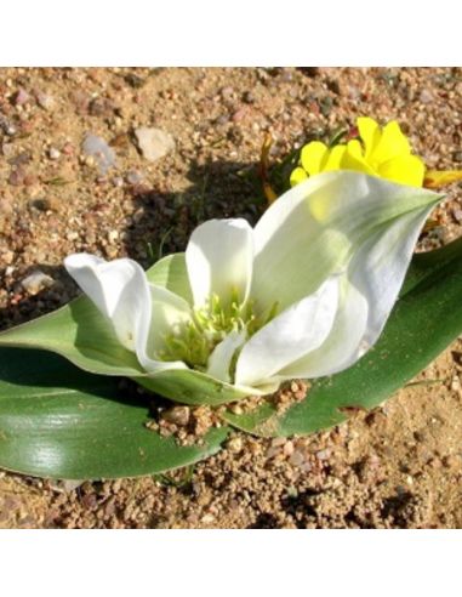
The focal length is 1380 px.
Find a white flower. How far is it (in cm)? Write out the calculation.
Position in the image: (264, 288)
Opposite edges: (97, 342), (439, 197)
Size in the image = √((439 - 97)² + (342 - 197)²) = 371 px
Real size ≈ 7.4 cm
Distance = focal length · real size / size in the image = 1380 · 7.4 / 371 = 27.5 cm
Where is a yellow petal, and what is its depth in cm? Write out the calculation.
Position in the image: (404, 170)
Opposite edges: (378, 168), (425, 172)
Size in the image = √((425 - 378)² + (172 - 168)²) = 47 px
Real size ≈ 1.0 cm
Distance = focal length · real size / size in the image = 1380 · 1.0 / 47 = 29.4 cm
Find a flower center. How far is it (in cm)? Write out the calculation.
Position in the image: (211, 330)
Opposite edges: (158, 358), (275, 302)
Size in the image = √((275 - 158)² + (358 - 302)²) = 130 px
Real size ≈ 2.7 cm
Distance = focal length · real size / size in the image = 1380 · 2.7 / 130 = 28.7 cm
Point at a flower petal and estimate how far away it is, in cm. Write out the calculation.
Position in the image: (324, 231)
Opposite edges: (251, 291), (399, 185)
Size in the image = √((399 - 251)² + (291 - 185)²) = 182 px
Real size ≈ 3.7 cm
Distance = focal length · real size / size in the image = 1380 · 3.7 / 182 = 28.1 cm
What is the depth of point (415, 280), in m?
0.305
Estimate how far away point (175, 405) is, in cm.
29.6
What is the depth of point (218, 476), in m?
0.309
